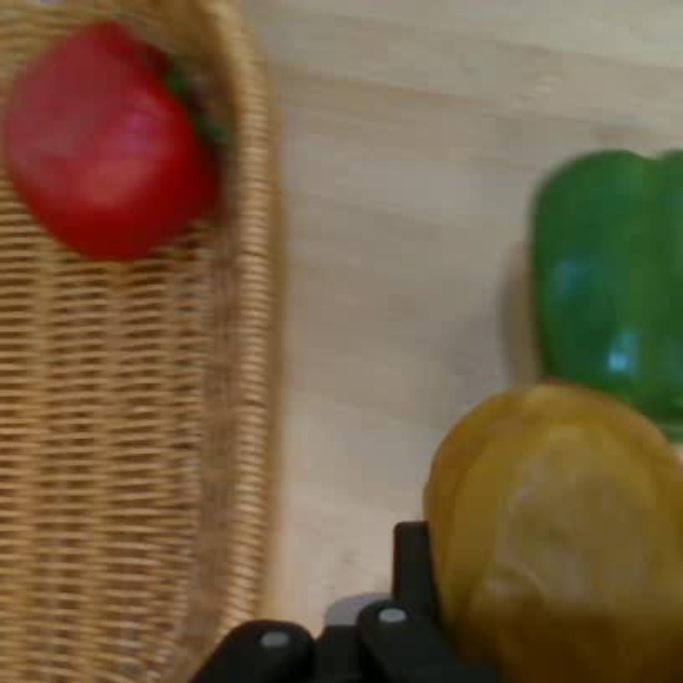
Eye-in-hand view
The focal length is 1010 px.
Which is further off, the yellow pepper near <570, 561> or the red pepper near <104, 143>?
red pepper
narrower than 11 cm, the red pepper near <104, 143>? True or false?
True.
